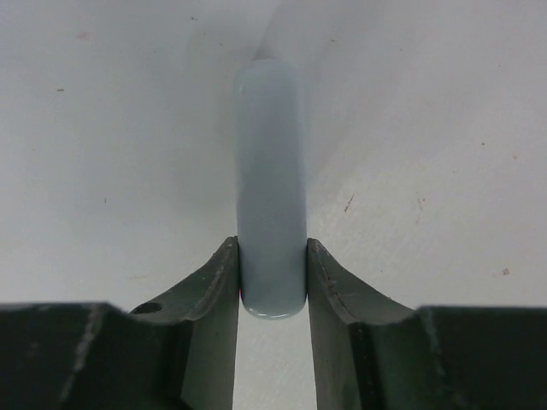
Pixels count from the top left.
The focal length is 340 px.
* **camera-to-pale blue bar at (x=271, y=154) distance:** 14 centimetres
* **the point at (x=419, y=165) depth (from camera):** 18 centimetres
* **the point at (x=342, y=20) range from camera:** 16 centimetres
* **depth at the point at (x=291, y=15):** 16 centimetres
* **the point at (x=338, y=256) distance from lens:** 19 centimetres
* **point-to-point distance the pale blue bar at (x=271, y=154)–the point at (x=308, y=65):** 5 centimetres
